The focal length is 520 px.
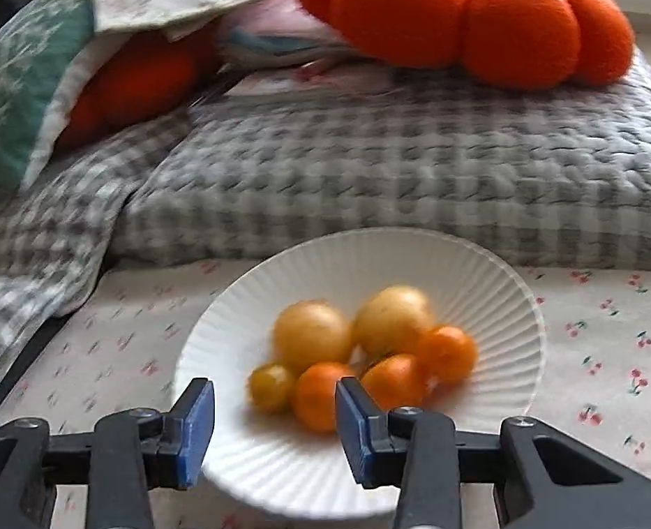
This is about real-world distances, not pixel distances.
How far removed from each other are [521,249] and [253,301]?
0.636ft

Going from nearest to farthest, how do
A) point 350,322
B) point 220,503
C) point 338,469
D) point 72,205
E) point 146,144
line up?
1. point 338,469
2. point 220,503
3. point 350,322
4. point 72,205
5. point 146,144

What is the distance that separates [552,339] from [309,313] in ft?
0.508

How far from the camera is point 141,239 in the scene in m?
0.458

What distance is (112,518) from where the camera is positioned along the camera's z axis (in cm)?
5.9

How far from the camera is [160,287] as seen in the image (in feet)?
1.445

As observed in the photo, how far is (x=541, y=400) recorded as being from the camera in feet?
0.903

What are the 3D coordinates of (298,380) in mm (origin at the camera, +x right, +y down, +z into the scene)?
(-14, 63, 280)

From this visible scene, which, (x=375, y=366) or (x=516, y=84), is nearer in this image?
(x=375, y=366)

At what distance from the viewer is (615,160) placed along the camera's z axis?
340 millimetres

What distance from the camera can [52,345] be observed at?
41.1 cm

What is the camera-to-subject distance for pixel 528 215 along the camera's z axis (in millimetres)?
352

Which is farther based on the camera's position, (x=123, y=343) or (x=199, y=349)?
(x=123, y=343)

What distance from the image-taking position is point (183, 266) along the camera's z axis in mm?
455

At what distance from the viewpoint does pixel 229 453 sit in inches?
9.96

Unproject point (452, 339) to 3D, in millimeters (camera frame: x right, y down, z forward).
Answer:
(66, 38, 263)

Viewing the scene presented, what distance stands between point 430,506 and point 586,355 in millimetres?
269

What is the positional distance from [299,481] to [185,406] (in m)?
0.146

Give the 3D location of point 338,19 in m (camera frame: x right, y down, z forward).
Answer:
(0.016, -0.226, 0.444)

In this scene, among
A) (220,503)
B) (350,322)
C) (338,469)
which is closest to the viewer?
(338,469)

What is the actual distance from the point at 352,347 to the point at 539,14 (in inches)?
12.45

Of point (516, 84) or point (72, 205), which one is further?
point (72, 205)

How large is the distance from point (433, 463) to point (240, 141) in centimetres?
43.2
